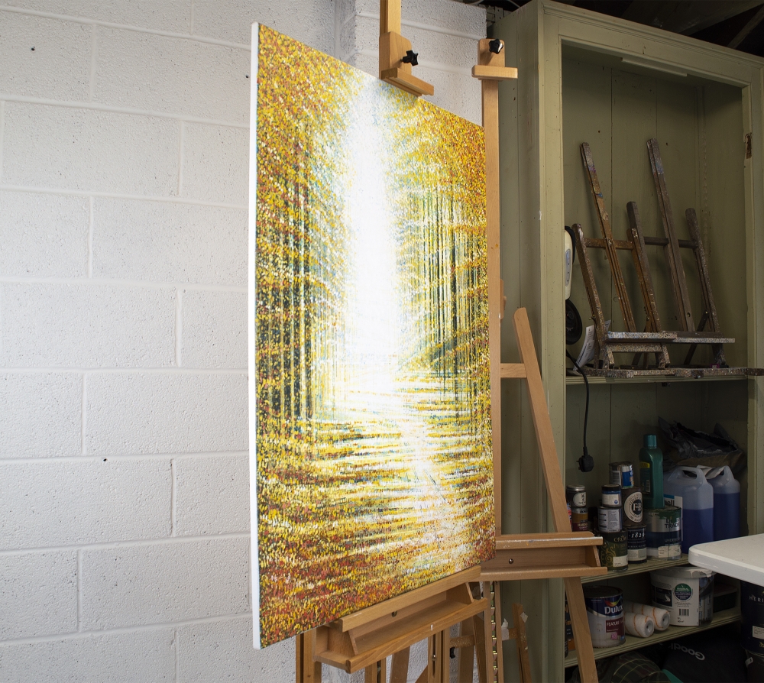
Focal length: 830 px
Along its longest axis, the plastic jug at (691, 503) measures 0.3 m.
The physical length of the wooden easel at (679, 270) comes to roughly 0.8 m.
The camera sees the plastic jug at (691, 503) at a depth of 2.8 m.
